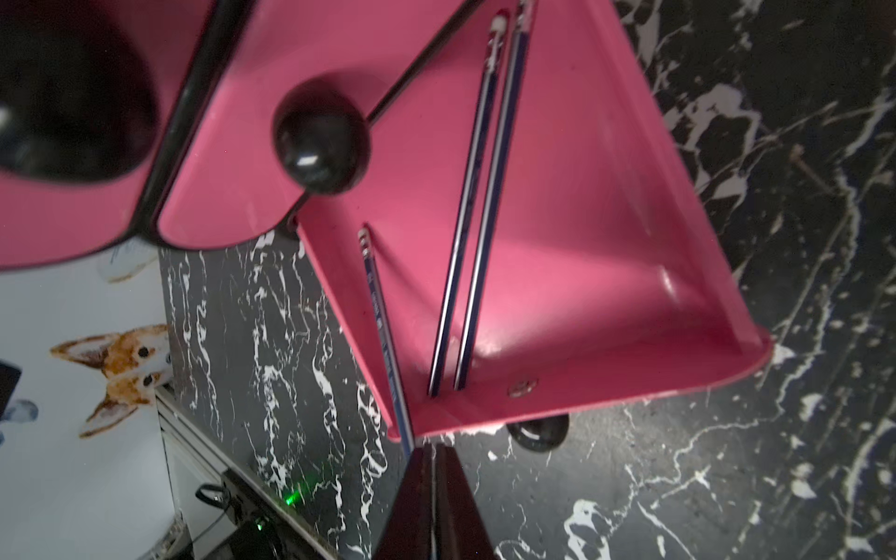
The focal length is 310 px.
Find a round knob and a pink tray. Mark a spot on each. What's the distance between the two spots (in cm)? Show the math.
Round knob: pixel (322, 136), depth: about 9.0 cm
Pink tray: pixel (614, 316), depth: about 14.5 cm
Offset across the image: about 12.7 cm
Depth offset = 14.5 - 9.0 = 5.5 cm
Total distance = sqrt(offset across the image^2 + depth offset^2) = sqrt(12.7^2 + 5.5^2) = 13.8 cm
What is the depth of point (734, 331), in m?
0.100
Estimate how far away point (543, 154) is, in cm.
14.3
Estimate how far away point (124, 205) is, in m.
0.099
